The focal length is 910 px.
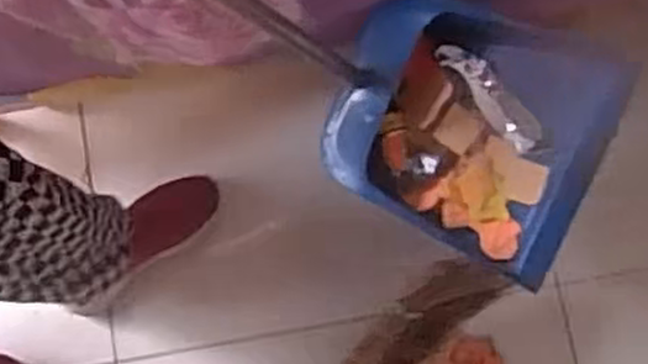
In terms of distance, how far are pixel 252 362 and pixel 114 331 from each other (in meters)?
0.191

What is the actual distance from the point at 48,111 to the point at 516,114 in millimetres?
649

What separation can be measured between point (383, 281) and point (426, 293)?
19.0 cm

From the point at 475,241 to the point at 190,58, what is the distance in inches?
13.94

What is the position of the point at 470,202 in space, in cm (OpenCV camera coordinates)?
(15.1, 2.2, 94.0)

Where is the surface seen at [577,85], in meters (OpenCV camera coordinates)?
(0.259, -0.099, 0.940)

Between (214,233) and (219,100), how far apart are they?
186 millimetres

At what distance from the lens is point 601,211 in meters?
1.253

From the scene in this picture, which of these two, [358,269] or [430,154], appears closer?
[430,154]

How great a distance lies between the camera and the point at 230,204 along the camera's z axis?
49.83 inches

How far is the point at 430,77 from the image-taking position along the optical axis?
948 mm

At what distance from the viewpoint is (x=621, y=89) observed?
925 millimetres

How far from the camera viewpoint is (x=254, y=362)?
1.214 meters

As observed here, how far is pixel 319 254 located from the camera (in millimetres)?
1247

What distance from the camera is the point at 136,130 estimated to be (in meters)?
1.259

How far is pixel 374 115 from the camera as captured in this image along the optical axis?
919 mm

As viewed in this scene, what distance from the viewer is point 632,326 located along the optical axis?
127.0 cm

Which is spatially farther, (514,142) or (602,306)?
(602,306)

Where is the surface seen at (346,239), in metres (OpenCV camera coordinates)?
(0.030, 0.079, 1.245)

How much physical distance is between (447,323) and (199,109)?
460 mm
